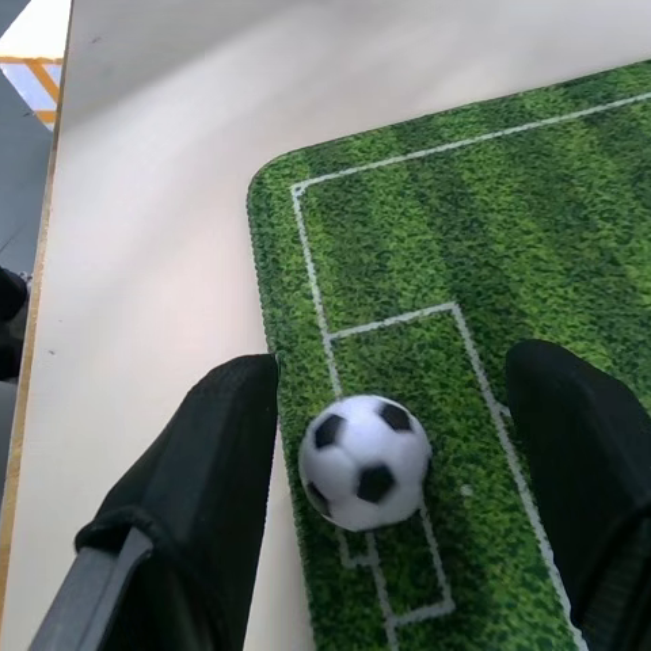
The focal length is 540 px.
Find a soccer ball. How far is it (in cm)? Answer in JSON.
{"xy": [365, 460], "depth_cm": 9.1}
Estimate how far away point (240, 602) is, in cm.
7.5
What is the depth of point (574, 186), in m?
0.13
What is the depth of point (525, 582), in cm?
9.3
